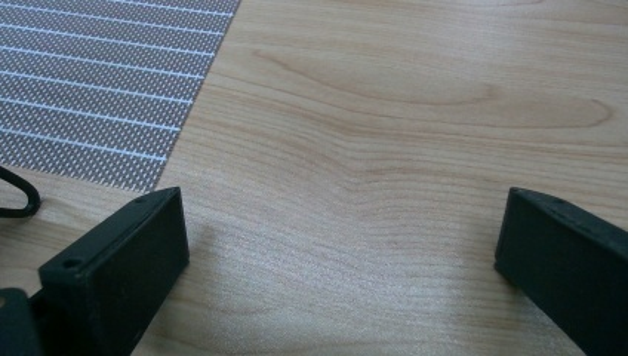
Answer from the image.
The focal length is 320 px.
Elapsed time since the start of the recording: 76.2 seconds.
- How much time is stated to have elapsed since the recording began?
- The stated elapsed time is 76.2 seconds.
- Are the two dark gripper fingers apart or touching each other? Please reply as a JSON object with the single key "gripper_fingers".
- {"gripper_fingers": "apart"}
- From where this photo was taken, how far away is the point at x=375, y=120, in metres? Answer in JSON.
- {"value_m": 0.119}
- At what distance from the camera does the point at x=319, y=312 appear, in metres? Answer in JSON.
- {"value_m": 0.092}
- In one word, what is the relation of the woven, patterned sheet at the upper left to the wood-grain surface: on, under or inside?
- On
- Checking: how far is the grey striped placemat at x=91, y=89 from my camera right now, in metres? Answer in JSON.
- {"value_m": 0.126}
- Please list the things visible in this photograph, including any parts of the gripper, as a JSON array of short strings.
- ["wood-grain surface", "grey mat with light stripes", "black looped cord-like item", "two dark gripper fingers"]
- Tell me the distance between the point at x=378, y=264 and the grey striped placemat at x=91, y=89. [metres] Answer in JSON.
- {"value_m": 0.127}
